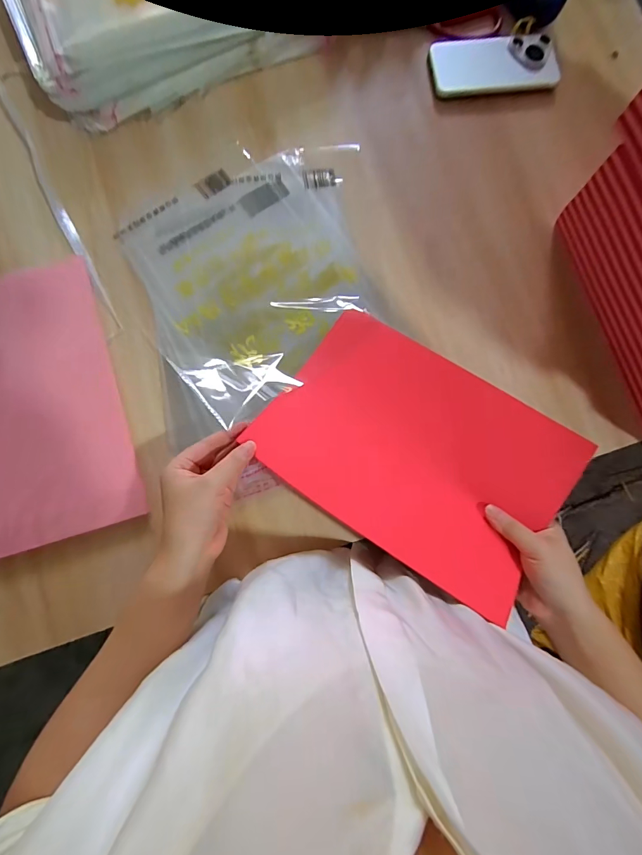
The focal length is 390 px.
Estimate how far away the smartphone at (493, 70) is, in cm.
49.1
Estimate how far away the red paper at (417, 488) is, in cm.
39.9
